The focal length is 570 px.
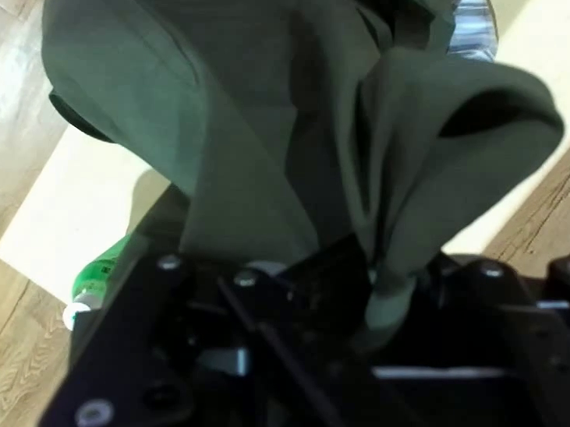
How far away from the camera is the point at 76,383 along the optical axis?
91mm

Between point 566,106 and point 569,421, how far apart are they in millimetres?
646

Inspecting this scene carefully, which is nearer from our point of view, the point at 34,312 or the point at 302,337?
the point at 302,337

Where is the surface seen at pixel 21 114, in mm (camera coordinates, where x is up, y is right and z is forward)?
(208, -550, 1173)

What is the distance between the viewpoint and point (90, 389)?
3.56 inches

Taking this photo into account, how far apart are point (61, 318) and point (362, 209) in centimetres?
126.9

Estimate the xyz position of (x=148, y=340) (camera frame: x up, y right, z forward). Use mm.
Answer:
(-22, -24, 101)

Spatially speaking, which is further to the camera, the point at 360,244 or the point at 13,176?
the point at 13,176

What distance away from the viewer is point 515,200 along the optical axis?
26.47 inches

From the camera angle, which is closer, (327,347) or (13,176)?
(327,347)

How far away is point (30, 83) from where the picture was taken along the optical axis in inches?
45.53

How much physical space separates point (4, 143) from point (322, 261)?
4.021 feet

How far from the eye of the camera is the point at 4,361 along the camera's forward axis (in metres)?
1.311

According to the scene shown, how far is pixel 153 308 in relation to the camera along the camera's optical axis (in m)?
0.110

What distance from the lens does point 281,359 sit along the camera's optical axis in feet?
0.309

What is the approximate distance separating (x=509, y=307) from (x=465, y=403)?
24 mm

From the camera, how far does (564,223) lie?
1.114 metres

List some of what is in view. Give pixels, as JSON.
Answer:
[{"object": "green bottle", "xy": [100, 273]}]
